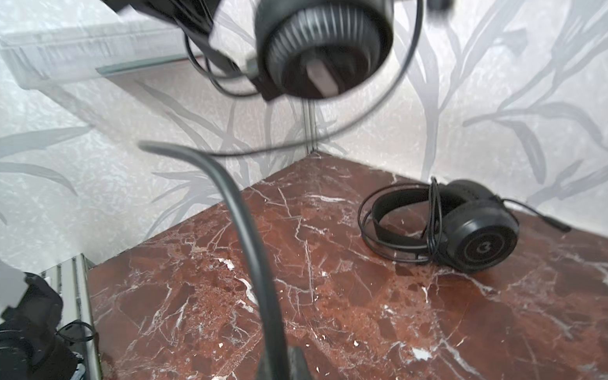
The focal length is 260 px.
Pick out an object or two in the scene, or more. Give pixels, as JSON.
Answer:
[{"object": "cable", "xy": [254, 254]}]

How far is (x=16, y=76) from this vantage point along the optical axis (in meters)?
0.44

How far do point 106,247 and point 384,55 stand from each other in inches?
28.10

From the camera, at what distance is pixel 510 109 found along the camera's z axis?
0.54 meters

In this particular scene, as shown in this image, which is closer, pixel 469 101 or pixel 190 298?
pixel 190 298

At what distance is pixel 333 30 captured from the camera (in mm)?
166

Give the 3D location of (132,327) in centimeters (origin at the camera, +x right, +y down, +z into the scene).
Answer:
(-28.1, 21.0, 39.5)

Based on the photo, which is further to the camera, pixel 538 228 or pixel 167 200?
pixel 167 200

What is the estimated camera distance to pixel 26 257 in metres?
0.50

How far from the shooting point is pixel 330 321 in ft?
1.24

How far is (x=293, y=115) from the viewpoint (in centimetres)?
88.4

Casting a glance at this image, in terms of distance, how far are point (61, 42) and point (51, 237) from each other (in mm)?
373

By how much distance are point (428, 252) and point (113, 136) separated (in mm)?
662

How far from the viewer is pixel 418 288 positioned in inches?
16.43

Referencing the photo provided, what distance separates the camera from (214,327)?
0.39 m

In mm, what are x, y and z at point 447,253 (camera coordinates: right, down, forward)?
(212, 91, 414)

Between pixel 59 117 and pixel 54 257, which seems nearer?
pixel 59 117

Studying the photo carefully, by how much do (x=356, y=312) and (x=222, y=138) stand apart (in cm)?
55.7
